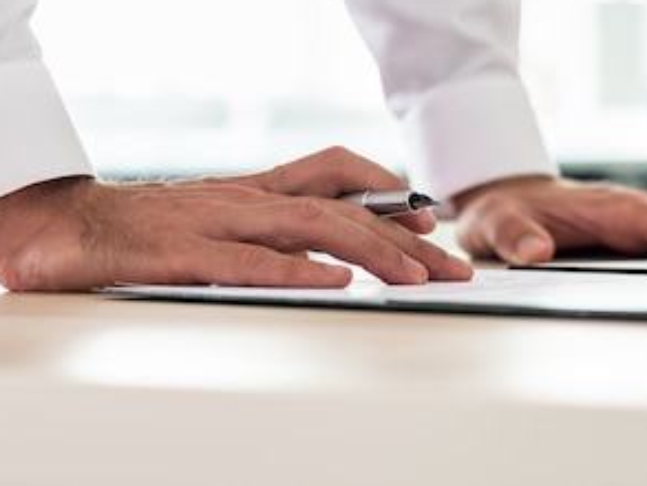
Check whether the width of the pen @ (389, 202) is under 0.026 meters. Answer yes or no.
yes
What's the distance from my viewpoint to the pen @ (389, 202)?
1.37 meters
